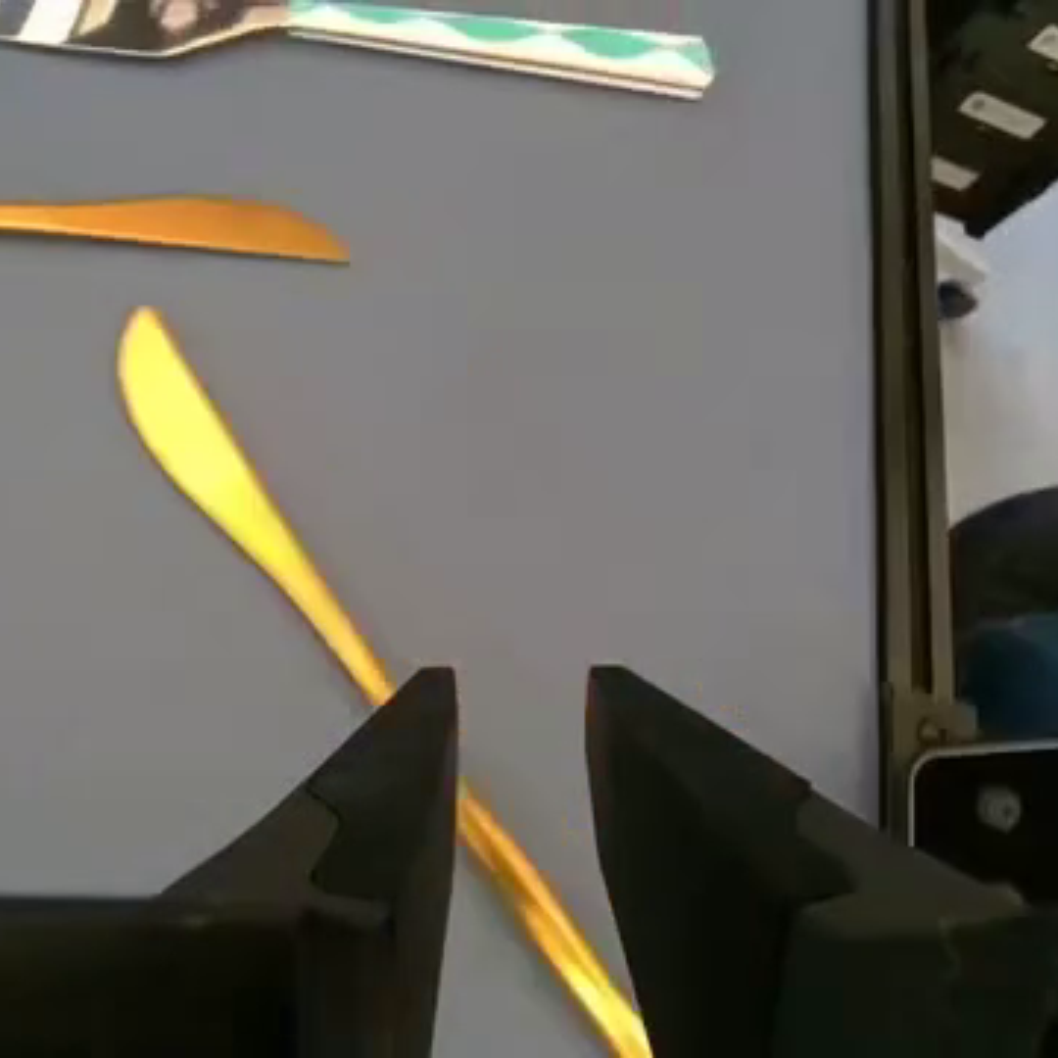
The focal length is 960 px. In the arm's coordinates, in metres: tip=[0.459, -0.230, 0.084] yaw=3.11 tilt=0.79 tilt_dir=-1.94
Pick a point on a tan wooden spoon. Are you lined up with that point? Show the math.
Tan wooden spoon: at (251, 515)
Where the gripper would land if it went straight down: (349, 790)
Error right in the picture ~ -0.023 m
Error up in the picture ~ 0.052 m
Picture right, in the arm's axes = (cos(yaw), sin(yaw)) = (cos(3.11), sin(3.11)) = (-1.000, 0.032)
Picture up, in the arm's axes = (-sin(yaw), cos(yaw)) = (-0.032, -1.000)
Move = error right * picture right + error up * picture up = -0.023 * (-1.000, 0.032) + 0.052 * (-0.032, -1.000) = (0.021, -0.053) m
Goal = tip + move = (0.459, -0.230) + (0.021, -0.053) = (0.480, -0.283) m
Distance to move = sqrt(0.021**2 + (-0.053)**2) = 0.057 m
Lined up (within 0.02 m)? 0.057 >= 0.02, so no
